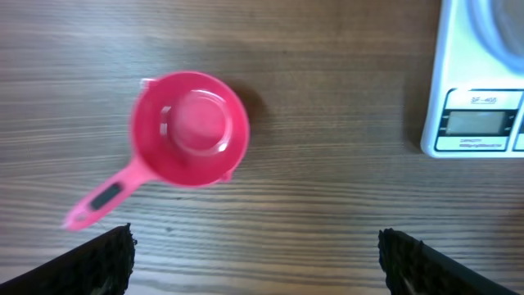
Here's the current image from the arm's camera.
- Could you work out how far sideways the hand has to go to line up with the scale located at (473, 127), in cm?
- Compared with the fingertips, the scale located at (473, 127) sits off to the side by 18.3 cm right.
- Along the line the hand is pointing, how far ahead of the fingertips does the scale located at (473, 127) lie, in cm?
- Measured along the approach axis, the fingertips are short of the scale located at (473, 127) by 14.2 cm.
